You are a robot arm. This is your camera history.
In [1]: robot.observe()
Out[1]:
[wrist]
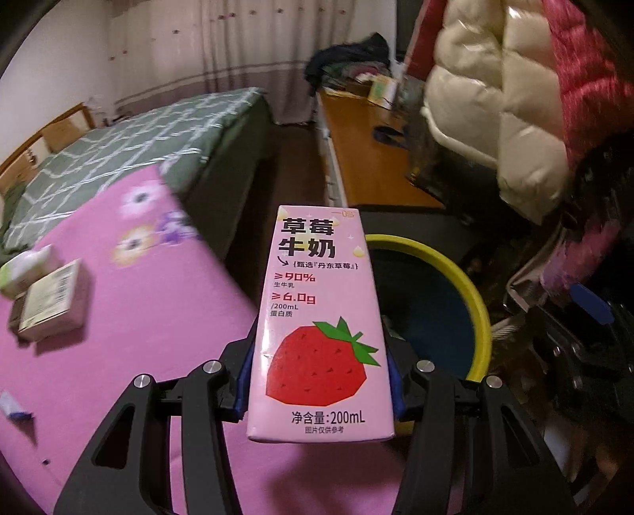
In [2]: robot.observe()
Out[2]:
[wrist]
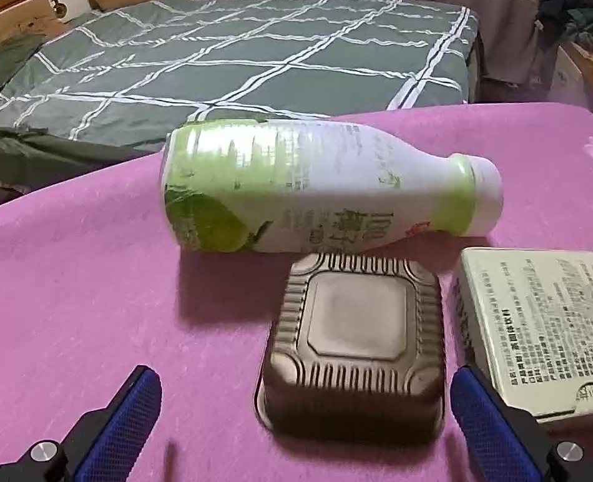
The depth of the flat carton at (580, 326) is one hundred seven millimetres.
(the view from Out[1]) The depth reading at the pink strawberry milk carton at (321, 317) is ninety-two millimetres.
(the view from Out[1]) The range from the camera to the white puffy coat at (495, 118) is two hundred fourteen millimetres.
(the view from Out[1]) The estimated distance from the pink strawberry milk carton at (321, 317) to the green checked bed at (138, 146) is one thousand three hundred ninety-two millimetres.
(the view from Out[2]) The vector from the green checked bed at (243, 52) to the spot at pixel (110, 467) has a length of one thousand one hundred thirty-three millimetres.
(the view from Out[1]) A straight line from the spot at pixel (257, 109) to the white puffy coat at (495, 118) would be one thousand six hundred seventeen millimetres long.
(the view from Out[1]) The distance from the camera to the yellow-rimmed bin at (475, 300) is two hundred thirty-seven millimetres.
